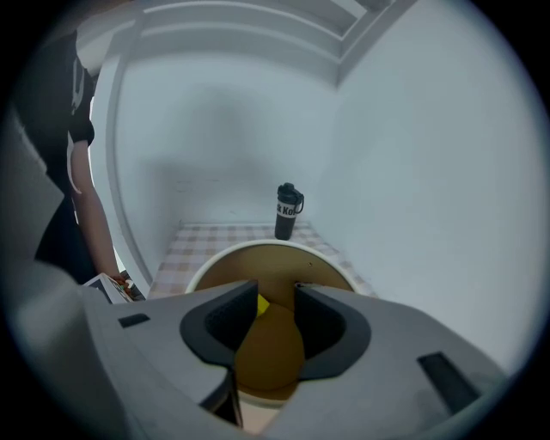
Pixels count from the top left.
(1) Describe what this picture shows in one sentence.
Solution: A gripper with dark-tipped jaws is over a round, light-rimmed container on a checkered cloth, with a dark bottle behind it, pale walls around it and a person standing at the left.
(2) Which is further off, the spot at x=196, y=189 or the spot at x=229, y=106?
Solution: the spot at x=196, y=189
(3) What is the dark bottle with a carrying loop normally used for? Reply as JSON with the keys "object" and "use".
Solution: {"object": "bottle", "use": "carrying and drinking beverages"}
(4) How far from the camera would you say the bottle near x=289, y=210 is?
Solution: around 45 centimeters
(5) Tell me the distance from the camera to the spot at x=169, y=246.
Solution: around 37 centimeters
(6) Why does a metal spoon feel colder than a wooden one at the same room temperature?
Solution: Metal conducts heat away from your hand faster than wood does.
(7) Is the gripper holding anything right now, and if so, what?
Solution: The gripper's jaws are open and it does not appear to be holding anything.
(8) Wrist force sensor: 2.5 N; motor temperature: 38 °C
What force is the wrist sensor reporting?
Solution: The wrist force sensor is reporting 2.5 N.
